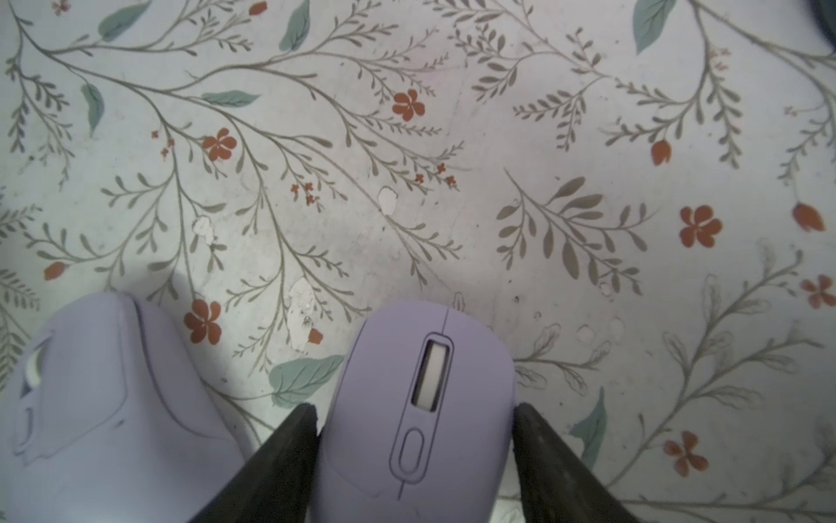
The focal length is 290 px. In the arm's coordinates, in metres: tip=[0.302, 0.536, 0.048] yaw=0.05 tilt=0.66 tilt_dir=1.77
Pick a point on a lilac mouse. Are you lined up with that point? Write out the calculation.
Lilac mouse: at (389, 385)
Spot straight below the gripper: (416, 423)
Gap right in the picture ≈ -0.005 m
Gap up in the picture ≈ 0.015 m
Picture right, in the arm's axes = (cos(yaw), sin(yaw)) = (cos(0.05), sin(0.05)) = (0.999, 0.050)
Picture up, in the arm's axes = (-sin(yaw), cos(yaw)) = (-0.050, 0.999)
Move = gap right × picture right + gap up × picture up = -0.005 × (0.999, 0.050) + 0.015 × (-0.050, 0.999) = (-0.006, 0.015) m
Target = tip + move = (0.302, 0.536) + (-0.006, 0.015) = (0.296, 0.551) m
Distance to move = √((-0.006)² + 0.015²) = 0.016 m
Lined up (within 0.02 m)? 0.016 < 0.02, so yes
